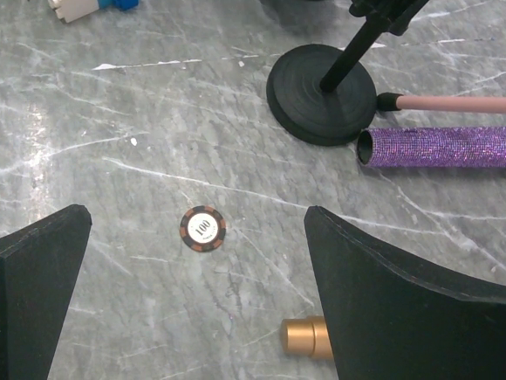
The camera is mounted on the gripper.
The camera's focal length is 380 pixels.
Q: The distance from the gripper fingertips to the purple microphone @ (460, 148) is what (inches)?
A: 12.6 inches
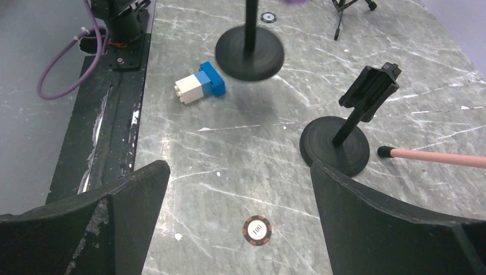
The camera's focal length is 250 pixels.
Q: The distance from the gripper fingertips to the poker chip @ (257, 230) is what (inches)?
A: 9.1 inches
